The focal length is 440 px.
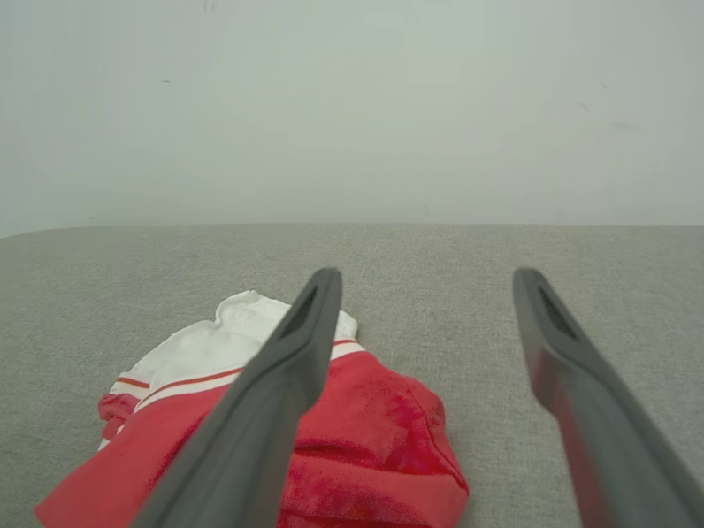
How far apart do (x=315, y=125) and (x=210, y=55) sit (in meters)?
0.173

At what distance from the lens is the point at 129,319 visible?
0.413 m

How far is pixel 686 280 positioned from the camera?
33.3cm

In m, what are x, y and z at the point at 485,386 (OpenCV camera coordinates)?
(0.088, 0.081, 0.278)

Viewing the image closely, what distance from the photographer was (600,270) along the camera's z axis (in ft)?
1.193

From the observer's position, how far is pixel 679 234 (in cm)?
40.5

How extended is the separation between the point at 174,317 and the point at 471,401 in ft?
0.883

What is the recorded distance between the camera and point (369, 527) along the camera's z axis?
0.659 feet

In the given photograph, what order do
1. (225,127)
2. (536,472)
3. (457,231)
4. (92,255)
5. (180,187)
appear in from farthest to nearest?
(180,187) > (225,127) > (92,255) > (457,231) > (536,472)

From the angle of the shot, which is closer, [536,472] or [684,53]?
[536,472]

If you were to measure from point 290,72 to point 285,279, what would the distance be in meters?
0.343

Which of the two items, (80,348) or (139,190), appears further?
(139,190)

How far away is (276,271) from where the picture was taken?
1.458 feet

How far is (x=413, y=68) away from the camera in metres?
0.564

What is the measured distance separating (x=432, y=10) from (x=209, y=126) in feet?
1.234

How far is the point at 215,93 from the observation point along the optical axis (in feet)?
2.190

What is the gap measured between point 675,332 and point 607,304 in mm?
53

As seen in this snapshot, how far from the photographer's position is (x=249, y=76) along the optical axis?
638 millimetres

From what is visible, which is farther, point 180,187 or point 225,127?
point 180,187

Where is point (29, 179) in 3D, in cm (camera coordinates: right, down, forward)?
(-58.3, -15.6, 86.4)

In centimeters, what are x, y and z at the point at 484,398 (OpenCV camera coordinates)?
(8.5, 8.7, 27.1)

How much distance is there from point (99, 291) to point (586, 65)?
610 mm

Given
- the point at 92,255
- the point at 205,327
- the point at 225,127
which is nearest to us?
the point at 205,327
